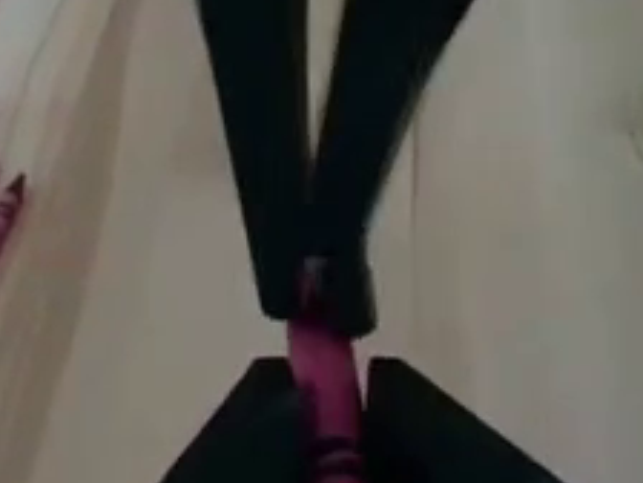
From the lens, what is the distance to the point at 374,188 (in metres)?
0.116

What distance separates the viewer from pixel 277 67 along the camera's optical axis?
0.114 metres

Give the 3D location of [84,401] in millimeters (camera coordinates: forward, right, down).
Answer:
(286, -74, 50)

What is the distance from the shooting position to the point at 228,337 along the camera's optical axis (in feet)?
0.979

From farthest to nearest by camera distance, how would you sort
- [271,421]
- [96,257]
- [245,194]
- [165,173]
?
[165,173] > [96,257] > [245,194] > [271,421]

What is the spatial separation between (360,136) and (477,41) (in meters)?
0.287

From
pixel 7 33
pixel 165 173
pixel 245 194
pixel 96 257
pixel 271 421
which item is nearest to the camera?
pixel 271 421

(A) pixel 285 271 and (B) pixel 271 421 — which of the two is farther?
(A) pixel 285 271

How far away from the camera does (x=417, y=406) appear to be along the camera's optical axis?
0.304ft

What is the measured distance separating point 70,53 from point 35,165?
0.072 meters

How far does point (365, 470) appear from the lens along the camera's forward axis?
89mm

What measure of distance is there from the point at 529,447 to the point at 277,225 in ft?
0.570

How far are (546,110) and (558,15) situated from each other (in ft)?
0.194

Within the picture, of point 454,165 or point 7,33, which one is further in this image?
point 7,33

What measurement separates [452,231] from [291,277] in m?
0.210

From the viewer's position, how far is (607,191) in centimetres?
32.6

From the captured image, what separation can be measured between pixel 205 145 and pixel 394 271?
0.320ft

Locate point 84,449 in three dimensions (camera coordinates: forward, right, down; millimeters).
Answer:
(274, -71, 62)

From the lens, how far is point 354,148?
11.4cm

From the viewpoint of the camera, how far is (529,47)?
382 mm

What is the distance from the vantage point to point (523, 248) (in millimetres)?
312

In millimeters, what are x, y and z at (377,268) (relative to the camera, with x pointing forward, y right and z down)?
(312, 18, 9)

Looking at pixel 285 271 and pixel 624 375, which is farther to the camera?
pixel 624 375
